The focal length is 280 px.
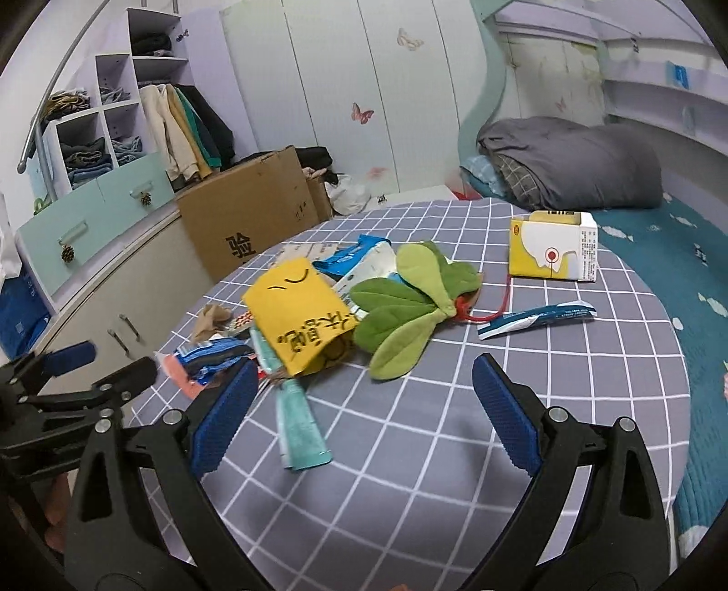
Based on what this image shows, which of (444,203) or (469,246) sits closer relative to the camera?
(469,246)

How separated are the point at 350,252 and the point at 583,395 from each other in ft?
0.942

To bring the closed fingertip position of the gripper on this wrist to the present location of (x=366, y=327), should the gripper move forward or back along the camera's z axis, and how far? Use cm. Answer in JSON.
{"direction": "forward", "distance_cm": 6.6}

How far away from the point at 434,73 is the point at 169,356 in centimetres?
161.6

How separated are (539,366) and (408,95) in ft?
4.983

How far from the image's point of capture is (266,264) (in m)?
0.407

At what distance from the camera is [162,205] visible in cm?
92.5

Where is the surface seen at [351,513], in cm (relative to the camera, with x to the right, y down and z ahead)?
(-0.8, 12.9, 11.5)

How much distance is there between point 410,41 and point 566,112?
1.031 metres

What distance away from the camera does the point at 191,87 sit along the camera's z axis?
1.018 m

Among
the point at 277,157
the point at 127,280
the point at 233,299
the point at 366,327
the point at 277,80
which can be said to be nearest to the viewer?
the point at 366,327

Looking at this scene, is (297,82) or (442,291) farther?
(297,82)

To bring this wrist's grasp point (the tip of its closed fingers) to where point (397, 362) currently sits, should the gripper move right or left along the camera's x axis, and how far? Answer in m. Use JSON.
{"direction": "right", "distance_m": 0.022}

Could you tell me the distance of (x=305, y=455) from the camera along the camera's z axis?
0.149m

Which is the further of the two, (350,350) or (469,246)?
(469,246)

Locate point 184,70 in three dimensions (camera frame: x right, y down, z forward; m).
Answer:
(-1.054, -1.224, 1.034)

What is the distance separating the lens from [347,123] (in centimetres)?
136.3

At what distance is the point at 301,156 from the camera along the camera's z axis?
1.284 m

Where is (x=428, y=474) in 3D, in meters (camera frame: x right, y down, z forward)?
(0.036, 0.109, 0.127)

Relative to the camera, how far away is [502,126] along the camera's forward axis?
116.5 centimetres

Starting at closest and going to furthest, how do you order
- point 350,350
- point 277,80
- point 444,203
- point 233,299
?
point 350,350
point 233,299
point 444,203
point 277,80

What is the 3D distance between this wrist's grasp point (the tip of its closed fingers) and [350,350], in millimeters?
97

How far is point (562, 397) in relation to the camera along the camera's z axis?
137mm

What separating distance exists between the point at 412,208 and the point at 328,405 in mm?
347

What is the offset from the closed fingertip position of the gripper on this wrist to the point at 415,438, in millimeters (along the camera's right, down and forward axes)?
(29, 59, 20)

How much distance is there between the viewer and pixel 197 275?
1.022 m

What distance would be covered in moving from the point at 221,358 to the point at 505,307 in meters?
0.242
